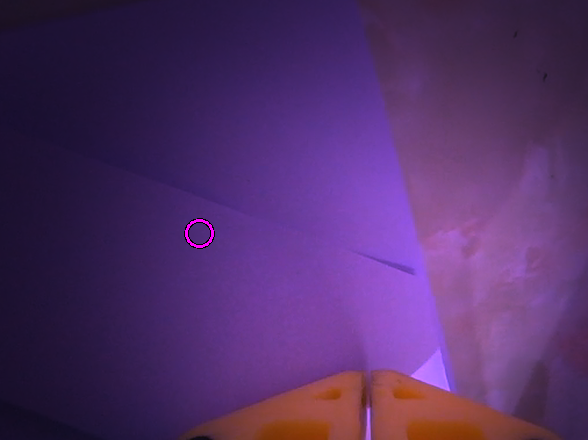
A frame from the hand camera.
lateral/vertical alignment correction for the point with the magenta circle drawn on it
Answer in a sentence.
Aligning the claw with the point with the magenta circle drawn on it in the gripper frame takes 2.6 cm to the left and 3.7 cm up.

